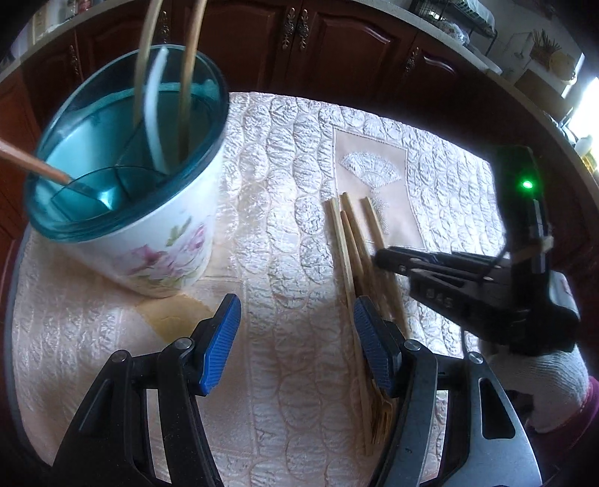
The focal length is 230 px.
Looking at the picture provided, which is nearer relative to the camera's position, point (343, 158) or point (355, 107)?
point (343, 158)

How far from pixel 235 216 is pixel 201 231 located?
0.083 meters

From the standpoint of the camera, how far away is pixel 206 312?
0.156 meters

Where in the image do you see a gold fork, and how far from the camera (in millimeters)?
(382, 416), 135 millimeters

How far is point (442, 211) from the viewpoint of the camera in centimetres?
26.1

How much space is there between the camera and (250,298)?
0.552ft

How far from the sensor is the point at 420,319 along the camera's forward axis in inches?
7.35

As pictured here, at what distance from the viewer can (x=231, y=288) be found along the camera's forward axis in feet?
0.555

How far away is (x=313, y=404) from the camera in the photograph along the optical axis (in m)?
0.137

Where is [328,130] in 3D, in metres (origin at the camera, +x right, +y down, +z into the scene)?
(0.036, -0.129, 0.235)

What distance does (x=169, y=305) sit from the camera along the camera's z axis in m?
0.152

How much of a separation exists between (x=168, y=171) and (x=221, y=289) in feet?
0.308

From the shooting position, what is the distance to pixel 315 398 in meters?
0.139

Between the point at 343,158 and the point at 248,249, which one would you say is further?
the point at 343,158

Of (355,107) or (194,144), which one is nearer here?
(194,144)

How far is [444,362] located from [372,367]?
0.031 m

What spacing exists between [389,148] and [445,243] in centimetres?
13.6

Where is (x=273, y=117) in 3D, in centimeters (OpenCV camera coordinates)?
(-2.4, -13.9, 22.2)
